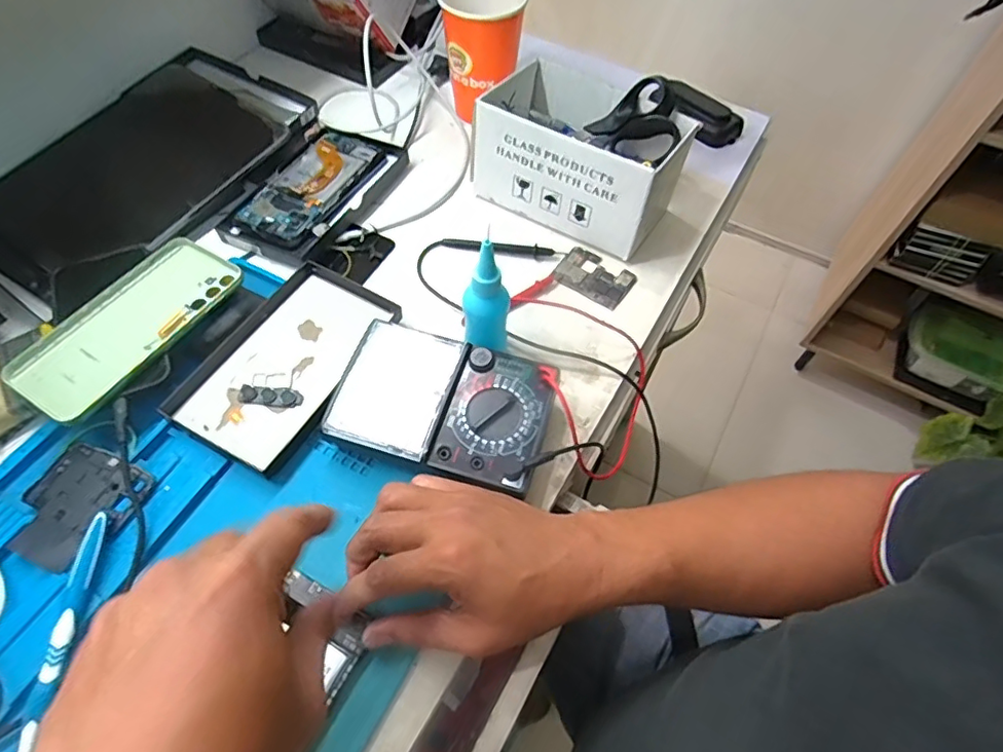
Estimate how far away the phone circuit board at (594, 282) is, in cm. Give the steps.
Edge pixels: (561, 260), (627, 293)
Physical span ≈ 6.8 cm
Span in the image = √((627 − 561)² + (293 − 260)²) = 74 px
Focal length ≈ 580 px
Depth = focal length × physical span ÷ span in the image = 580 × 6.8 ÷ 74 = 53.3 cm
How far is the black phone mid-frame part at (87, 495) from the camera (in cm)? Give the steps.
Edge pixels: (119, 459), (24, 559)
Physical span ≈ 9.2 cm
Span in the image = √((119 − 24)² + (559 − 459)²) = 138 px
Depth = focal length × physical span ÷ span in the image = 580 × 9.2 ÷ 138 = 38.7 cm
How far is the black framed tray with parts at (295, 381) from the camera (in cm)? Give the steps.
Edge pixels: (354, 282), (207, 443)
Physical span ≈ 17.2 cm
Span in the image = √((354 − 207)² + (443 − 282)²) = 218 px
Depth = focal length × physical span ÷ span in the image = 580 × 17.2 ÷ 218 = 45.8 cm
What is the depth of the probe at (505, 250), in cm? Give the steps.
Edge pixels: (442, 240), (556, 255)
Physical span ≈ 10.8 cm
Span in the image = √((556 − 442)² + (255 − 240)²) = 115 px
Depth = focal length × physical span ÷ span in the image = 580 × 10.8 ÷ 115 = 54.5 cm
